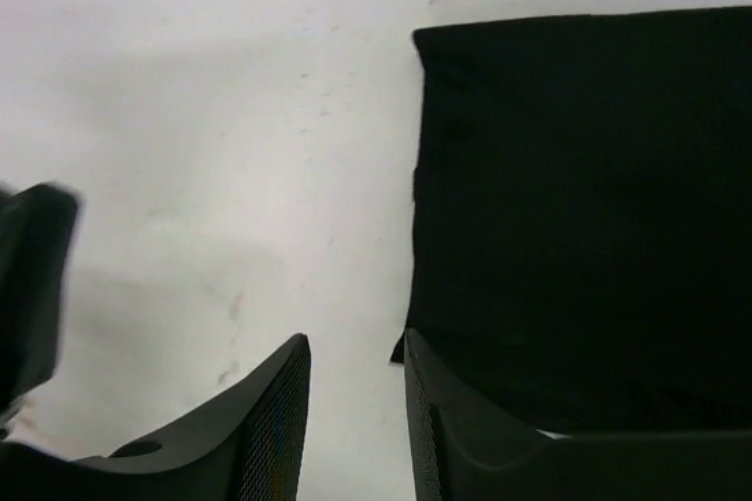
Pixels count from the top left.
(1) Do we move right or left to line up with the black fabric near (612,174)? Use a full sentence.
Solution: To grasp the black fabric near (612,174), the jaws have to slide right.
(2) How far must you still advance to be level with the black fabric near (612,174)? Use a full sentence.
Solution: The gripper's remaining advance to be level with the black fabric near (612,174) is 8.9 centimetres.
